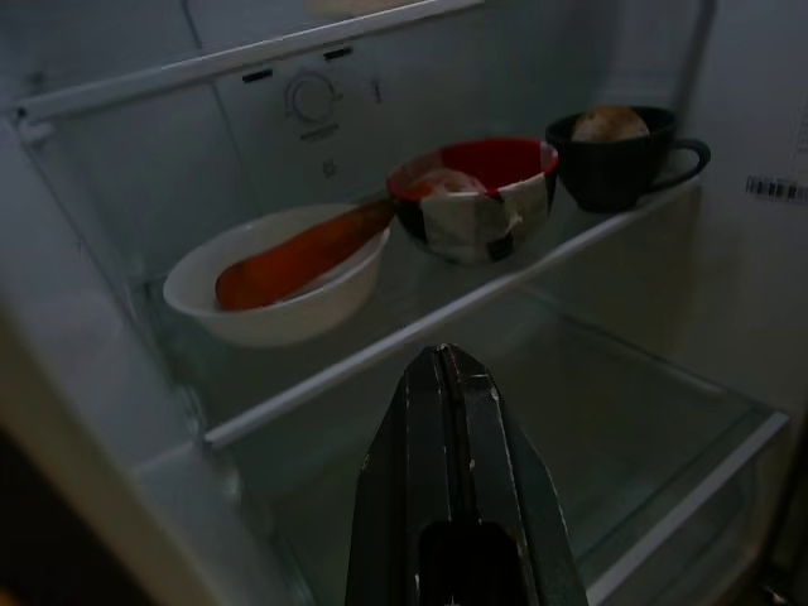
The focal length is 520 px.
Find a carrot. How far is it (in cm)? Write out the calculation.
Position in the image: (259, 280)
Opposite edges: (218, 300), (392, 217)
Size in the image = sqrt((392 - 218)^2 + (300 - 217)^2) = 193 px
Real size: about 13.5 cm
Distance = focal length * real size / size in the image = 520 * 13.5 / 193 = 36.4 cm
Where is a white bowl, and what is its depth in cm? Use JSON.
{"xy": [337, 293], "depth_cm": 31.1}
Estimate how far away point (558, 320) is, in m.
0.662
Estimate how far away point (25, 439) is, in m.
0.111
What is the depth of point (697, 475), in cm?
44.9
